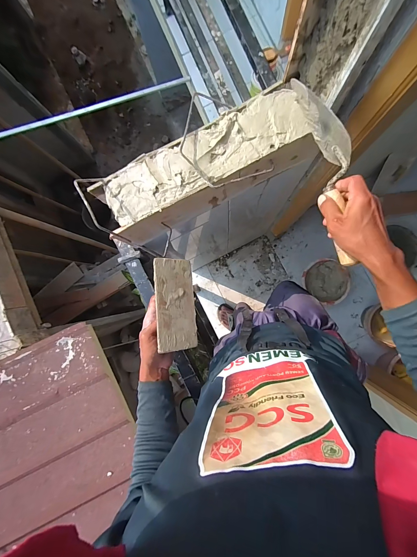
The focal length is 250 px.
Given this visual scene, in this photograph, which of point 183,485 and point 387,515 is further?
point 183,485

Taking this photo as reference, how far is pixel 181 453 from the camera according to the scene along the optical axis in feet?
0.883

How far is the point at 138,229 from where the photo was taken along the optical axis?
54.1cm

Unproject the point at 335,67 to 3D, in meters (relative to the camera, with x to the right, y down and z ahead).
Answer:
(0.199, -0.330, 0.389)

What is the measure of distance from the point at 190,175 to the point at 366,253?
0.334 metres

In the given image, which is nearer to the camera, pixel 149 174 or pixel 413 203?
pixel 149 174

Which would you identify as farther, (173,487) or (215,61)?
(215,61)

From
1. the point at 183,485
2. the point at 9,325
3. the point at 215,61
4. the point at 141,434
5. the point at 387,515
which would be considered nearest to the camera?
the point at 387,515

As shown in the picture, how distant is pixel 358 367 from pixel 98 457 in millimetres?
1354

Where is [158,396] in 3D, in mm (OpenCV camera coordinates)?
(-93, 220, 462)

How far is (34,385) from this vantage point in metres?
1.331

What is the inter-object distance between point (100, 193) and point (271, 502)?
55.4 cm

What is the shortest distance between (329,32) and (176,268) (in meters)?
0.436

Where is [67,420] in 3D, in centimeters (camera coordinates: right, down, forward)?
(-73.8, 74.1, 130.3)

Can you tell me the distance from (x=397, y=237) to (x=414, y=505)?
153.2cm

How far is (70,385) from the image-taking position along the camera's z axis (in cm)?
133.2

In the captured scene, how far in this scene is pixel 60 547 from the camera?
13.2 centimetres

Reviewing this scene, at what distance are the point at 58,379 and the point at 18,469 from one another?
45.0 centimetres

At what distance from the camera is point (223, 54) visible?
3.399 ft

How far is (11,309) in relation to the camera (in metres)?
1.551

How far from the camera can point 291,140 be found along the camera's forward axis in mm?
474

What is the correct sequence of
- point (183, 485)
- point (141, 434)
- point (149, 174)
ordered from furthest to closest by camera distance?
point (149, 174) > point (141, 434) > point (183, 485)

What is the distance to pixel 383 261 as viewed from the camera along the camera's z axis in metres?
0.350
